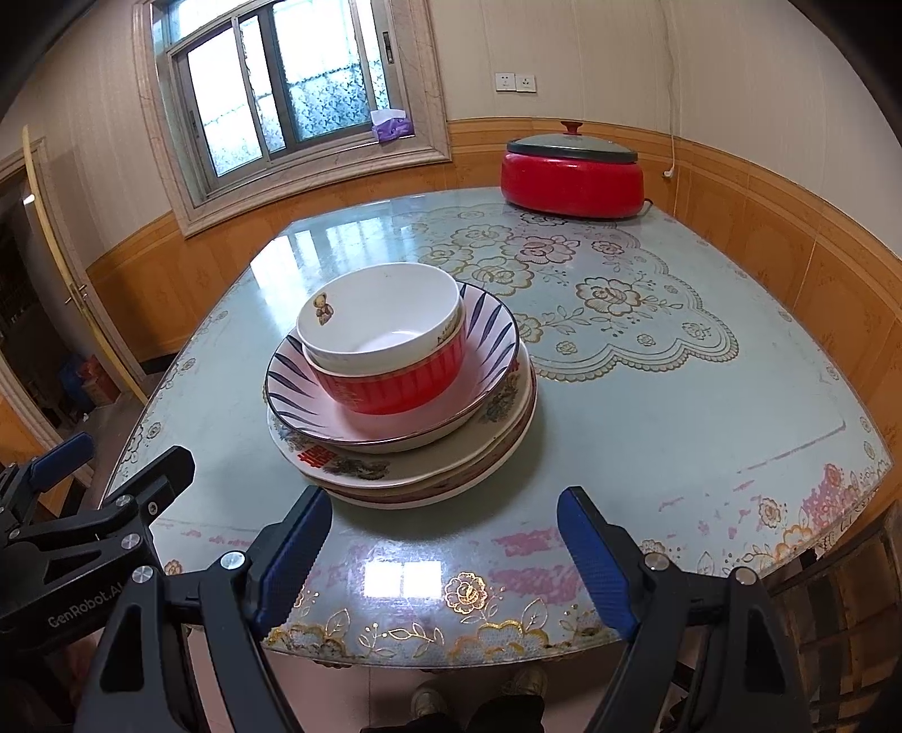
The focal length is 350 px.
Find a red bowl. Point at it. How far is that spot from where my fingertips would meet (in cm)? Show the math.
Where the fingertips would meet: pixel (446, 488), depth: about 12.9 cm
Red bowl: pixel (409, 388), depth: about 20.5 cm
Ahead = object depth - fingertip depth = 20.5 - 12.9 = 7.6 cm
Right of the fingertips: about -2.2 cm
Down from the fingertips: about -3.9 cm
Straight-line distance = sqrt(ahead^2 + right^2 + down^2) = sqrt(7.6^2 + (-2.2)^2 + (-3.9)^2) = 8.8 cm
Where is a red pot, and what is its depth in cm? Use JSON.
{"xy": [565, 174], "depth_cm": 51.7}
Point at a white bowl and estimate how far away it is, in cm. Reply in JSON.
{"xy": [377, 319], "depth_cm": 26.6}
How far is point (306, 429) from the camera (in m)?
0.190
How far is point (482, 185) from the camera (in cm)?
131.3
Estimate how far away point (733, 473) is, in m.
0.200
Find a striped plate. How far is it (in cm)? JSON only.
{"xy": [296, 398], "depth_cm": 23.2}
